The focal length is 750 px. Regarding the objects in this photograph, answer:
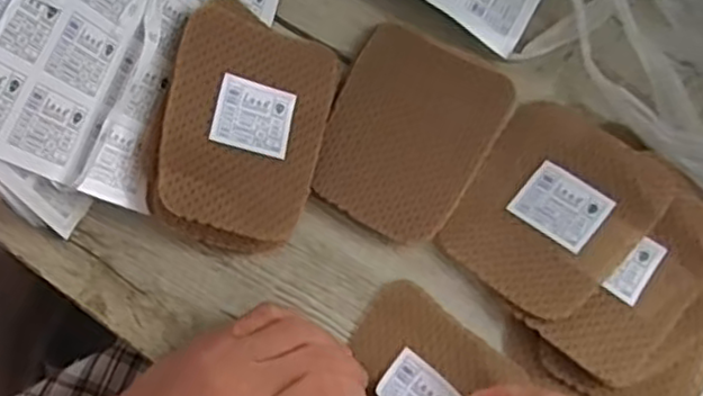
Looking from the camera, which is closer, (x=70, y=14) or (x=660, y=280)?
(x=70, y=14)

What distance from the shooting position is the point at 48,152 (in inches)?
14.61

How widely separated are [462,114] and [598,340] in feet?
0.479

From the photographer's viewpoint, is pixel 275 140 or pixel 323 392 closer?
pixel 323 392

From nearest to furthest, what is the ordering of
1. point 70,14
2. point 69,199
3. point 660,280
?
1. point 70,14
2. point 69,199
3. point 660,280

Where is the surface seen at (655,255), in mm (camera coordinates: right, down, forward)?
(168, 31, 457)

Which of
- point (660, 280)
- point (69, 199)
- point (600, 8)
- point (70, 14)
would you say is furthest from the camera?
point (600, 8)

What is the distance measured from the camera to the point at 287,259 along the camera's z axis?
438mm

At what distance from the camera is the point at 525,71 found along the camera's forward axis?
503 millimetres

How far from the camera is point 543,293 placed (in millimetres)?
439

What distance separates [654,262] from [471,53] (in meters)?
0.162

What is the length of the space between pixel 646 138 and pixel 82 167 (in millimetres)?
338

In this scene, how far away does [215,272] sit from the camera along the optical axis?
1.402 feet

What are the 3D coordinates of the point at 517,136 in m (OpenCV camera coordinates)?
(0.101, -0.039, 0.483)

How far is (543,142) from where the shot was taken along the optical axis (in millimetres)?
481

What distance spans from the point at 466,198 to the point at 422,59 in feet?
0.296

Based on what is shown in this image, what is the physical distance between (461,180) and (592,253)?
8.1cm

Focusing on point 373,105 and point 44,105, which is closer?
point 44,105

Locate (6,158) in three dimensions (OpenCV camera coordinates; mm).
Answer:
(-168, -19, 348)

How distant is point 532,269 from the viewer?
17.58 inches

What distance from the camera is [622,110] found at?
489mm

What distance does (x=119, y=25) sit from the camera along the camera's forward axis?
1.267 feet

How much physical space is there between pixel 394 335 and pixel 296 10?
215 mm
